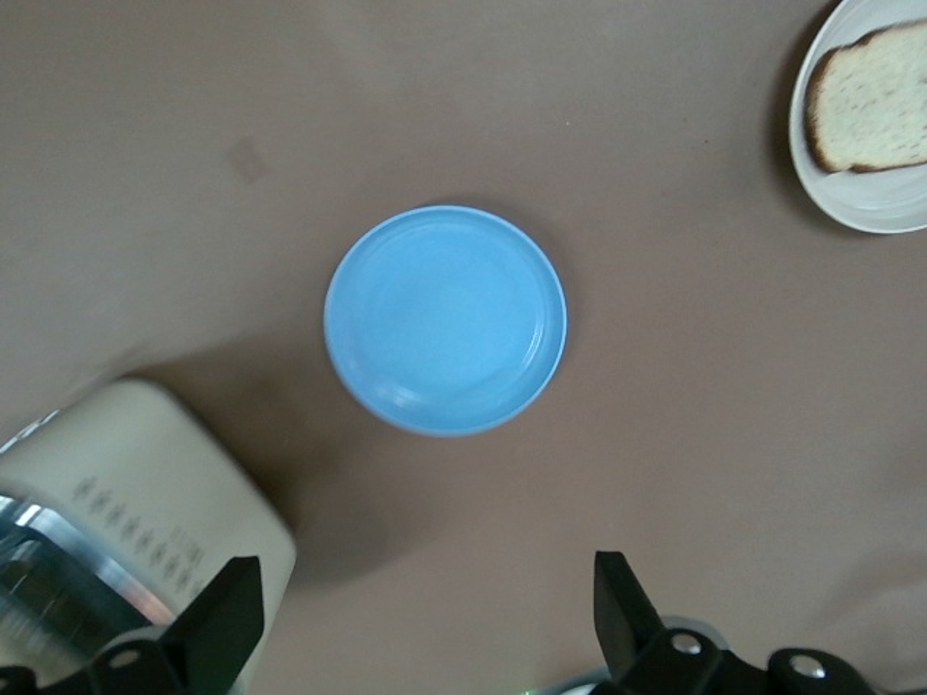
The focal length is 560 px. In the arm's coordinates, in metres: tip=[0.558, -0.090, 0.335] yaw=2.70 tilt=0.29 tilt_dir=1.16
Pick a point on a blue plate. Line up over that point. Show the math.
Blue plate: at (445, 307)
Spot straight below the gripper: (449, 284)
Offset right in the image ≈ -0.005 m
Offset up in the image ≈ -0.020 m
Image right, in the arm's axes = (cos(yaw), sin(yaw)) = (cos(2.70), sin(2.70)) = (-0.904, 0.427)
Image up, in the arm's axes = (-sin(yaw), cos(yaw)) = (-0.427, -0.904)
Move = offset right * image right + offset up * image up = -0.005 * (-0.904, 0.427) + (-0.020) * (-0.427, -0.904) = (0.013, 0.016) m
Goal = tip + move = (0.558, -0.090) + (0.013, 0.016) = (0.571, -0.074) m
Distance to move = sqrt(0.013^2 + 0.016^2) = 0.021 m
Lined up already (within 0.02 m)? 0.021 >= 0.02, so no
